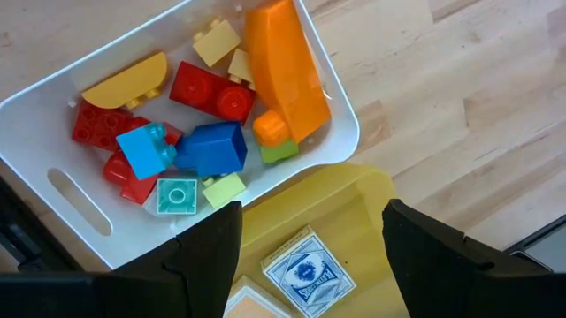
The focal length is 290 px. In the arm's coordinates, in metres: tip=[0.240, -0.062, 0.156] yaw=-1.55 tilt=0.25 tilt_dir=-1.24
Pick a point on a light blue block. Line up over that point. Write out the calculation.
Light blue block: pixel (175, 189)
Going straight down, the gripper lands at: (263, 146)
Gap right in the picture: about -0.071 m
Gap up in the picture: about -0.038 m
Picture right, in the arm's axes = (cos(yaw), sin(yaw)) = (cos(-1.55), sin(-1.55)) = (0.021, -1.000)
Picture up, in the arm's axes = (-sin(yaw), cos(yaw)) = (1.000, 0.021)
Move = gap right * picture right + gap up * picture up = -0.071 * (0.021, -1.000) + (-0.038) * (1.000, 0.021) = (-0.039, 0.070) m
Target = tip + move = (0.240, -0.062) + (-0.039, 0.070) = (0.201, 0.008) m
Distance to move = sqrt((-0.039)^2 + 0.070^2) = 0.080 m
Lined up to begin with (within 0.02 m)? 0.080 >= 0.02, so no
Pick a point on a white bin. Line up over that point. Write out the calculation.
White bin: pixel (44, 155)
Going straight down, the gripper lands at: (263, 146)
Gap right in the picture: about -0.144 m
Gap up in the picture: about 0.003 m
Picture right, in the arm's axes = (cos(yaw), sin(yaw)) = (cos(-1.55), sin(-1.55)) = (0.021, -1.000)
Picture up, in the arm's axes = (-sin(yaw), cos(yaw)) = (1.000, 0.021)
Move = gap right * picture right + gap up * picture up = -0.144 * (0.021, -1.000) + 0.003 * (1.000, 0.021) = (0.000, 0.144) m
Target = tip + move = (0.240, -0.062) + (0.000, 0.144) = (0.240, 0.082) m
Distance to move = sqrt(0.000^2 + 0.144^2) = 0.144 m
Lined up to begin with (within 0.02 m)? 0.144 >= 0.02, so no
